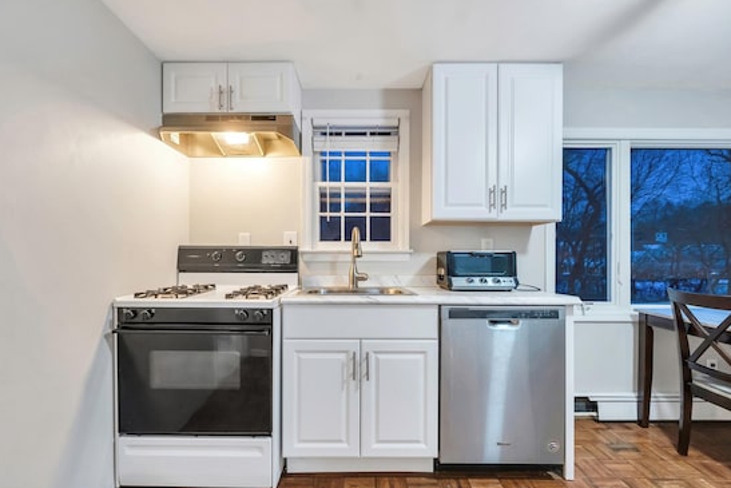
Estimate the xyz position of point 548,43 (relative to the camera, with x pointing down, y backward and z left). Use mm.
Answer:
(-1067, -2068, -976)

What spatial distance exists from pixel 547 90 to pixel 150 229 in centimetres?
240

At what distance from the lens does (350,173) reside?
266cm

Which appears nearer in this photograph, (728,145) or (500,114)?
(500,114)

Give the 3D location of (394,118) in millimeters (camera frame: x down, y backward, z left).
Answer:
(-849, -2588, -197)

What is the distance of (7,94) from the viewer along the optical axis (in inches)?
47.4

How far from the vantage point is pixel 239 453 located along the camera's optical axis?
1.72m

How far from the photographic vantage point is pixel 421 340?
1.85 m

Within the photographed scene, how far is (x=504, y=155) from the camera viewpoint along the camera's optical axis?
2235 millimetres

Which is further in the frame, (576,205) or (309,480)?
(576,205)

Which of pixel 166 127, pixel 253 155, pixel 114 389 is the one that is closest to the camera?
pixel 114 389

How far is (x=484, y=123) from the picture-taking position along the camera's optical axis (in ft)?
7.31

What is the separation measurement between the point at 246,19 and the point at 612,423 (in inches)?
129

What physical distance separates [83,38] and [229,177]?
42.2 inches

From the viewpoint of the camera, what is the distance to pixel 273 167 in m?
2.54

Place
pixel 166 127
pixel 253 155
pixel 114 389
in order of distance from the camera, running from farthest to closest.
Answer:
pixel 253 155 > pixel 166 127 > pixel 114 389

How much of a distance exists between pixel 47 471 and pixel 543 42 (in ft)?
9.61

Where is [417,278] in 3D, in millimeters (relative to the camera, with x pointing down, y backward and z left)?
(243, -2566, -355)

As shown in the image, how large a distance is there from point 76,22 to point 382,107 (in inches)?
65.6

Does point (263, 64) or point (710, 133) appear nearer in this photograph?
point (263, 64)

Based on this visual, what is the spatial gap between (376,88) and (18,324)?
2.26m

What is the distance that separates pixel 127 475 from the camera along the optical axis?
1707mm

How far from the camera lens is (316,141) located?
8.49 feet
